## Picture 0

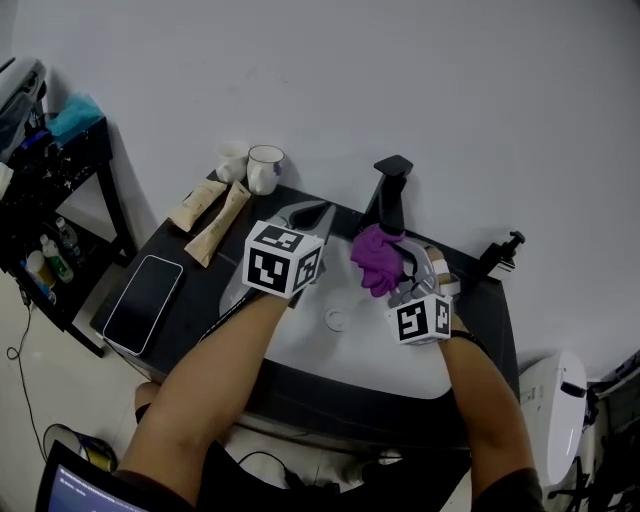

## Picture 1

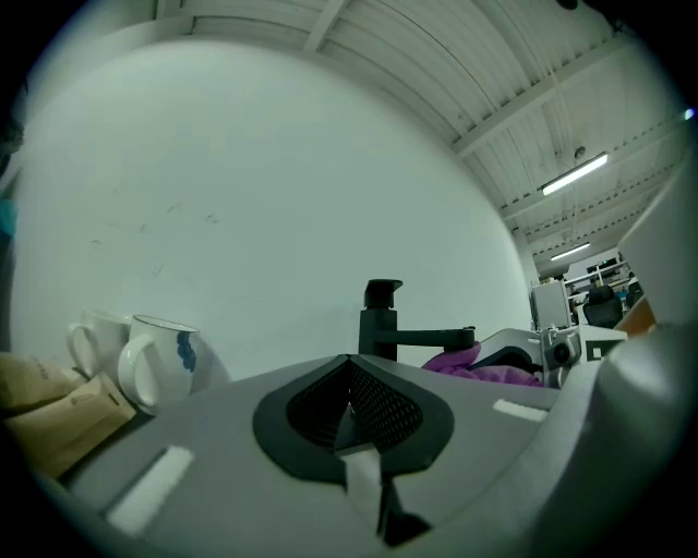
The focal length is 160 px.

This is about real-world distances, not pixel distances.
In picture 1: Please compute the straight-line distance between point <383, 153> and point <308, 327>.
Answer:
Approx. 613 mm.
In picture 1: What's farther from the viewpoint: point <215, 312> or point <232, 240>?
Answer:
Point <232, 240>.
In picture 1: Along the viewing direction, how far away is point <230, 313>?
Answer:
Approx. 189 mm.
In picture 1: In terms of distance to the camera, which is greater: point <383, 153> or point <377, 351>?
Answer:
Point <383, 153>.
